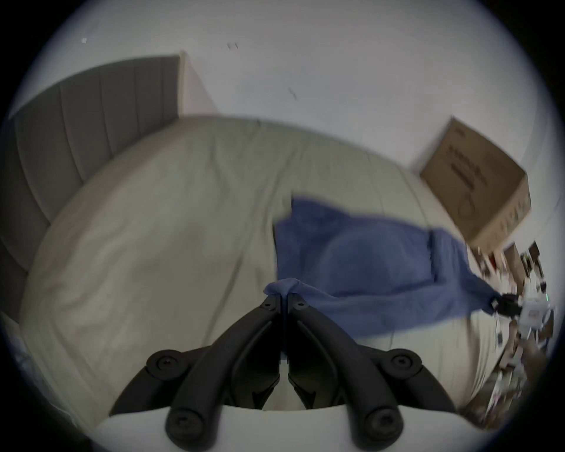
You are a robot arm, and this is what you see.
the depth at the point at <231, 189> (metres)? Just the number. 0.305
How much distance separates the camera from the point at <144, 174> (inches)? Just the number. 11.4
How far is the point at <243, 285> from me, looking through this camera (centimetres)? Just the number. 19.5
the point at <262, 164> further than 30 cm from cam Yes
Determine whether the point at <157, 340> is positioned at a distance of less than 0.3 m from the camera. Yes
